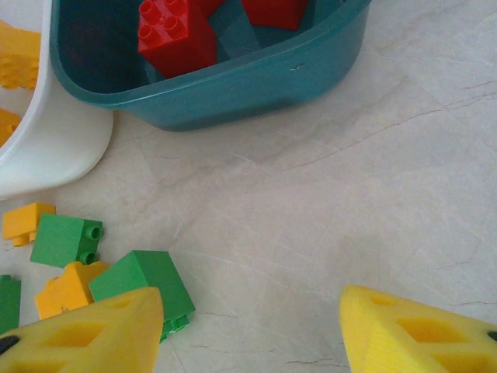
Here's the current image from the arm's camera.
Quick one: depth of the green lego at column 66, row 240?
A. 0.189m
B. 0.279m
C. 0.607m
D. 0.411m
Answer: A
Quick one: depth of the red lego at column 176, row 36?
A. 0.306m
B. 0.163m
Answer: B
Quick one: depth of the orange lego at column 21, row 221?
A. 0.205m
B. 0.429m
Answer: A
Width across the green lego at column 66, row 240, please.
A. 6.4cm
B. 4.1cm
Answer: B
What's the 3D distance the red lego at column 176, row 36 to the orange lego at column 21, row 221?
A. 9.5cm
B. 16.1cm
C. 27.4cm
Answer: B
